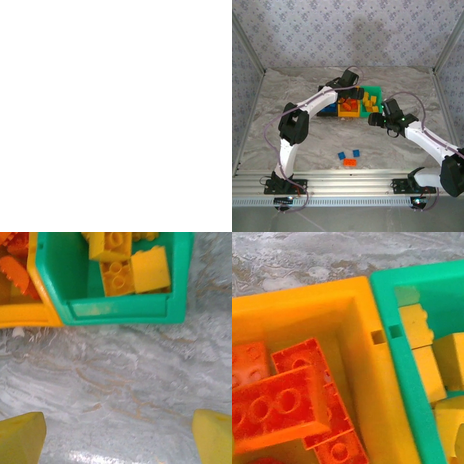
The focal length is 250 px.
[request] Is the arm lined up on the yellow-orange bin at (363, 349), give or take 30 millimetres? Return JSON.
[reply] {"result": true}
[request] Is the arm lined up on the green bin at (415, 400), give or take 17 millimetres? Return JSON.
[reply] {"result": false}
[request] Depth of the green bin at (415, 400) from the viewer? [mm] No need to be exact. Return JSON.
[reply] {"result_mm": 126}
[request] Let me know the depth of the yellow-orange bin at (363, 349). [mm] No need to be exact. Return JSON.
[reply] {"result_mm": 137}
